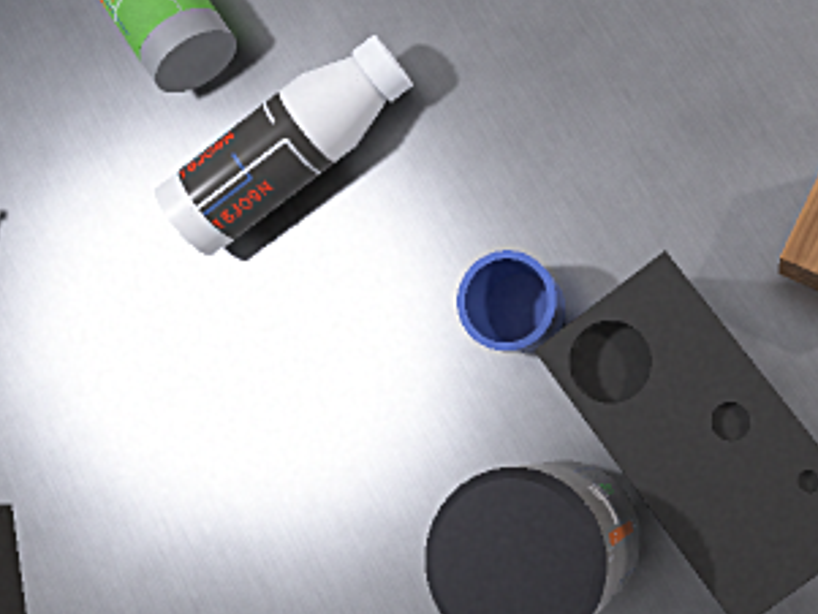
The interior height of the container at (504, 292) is 0.04 meters.
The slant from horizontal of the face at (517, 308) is 0 deg.
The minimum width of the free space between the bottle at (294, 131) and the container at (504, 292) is 0.09 meters.
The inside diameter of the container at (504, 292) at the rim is 0.04 meters.
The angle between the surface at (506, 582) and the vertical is 90 deg.
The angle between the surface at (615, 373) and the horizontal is 0 deg.
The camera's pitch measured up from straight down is 18 deg.
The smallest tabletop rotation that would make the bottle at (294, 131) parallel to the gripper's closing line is 34 deg.
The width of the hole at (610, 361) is 0.03 meters.
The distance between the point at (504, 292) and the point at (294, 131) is 0.12 meters.
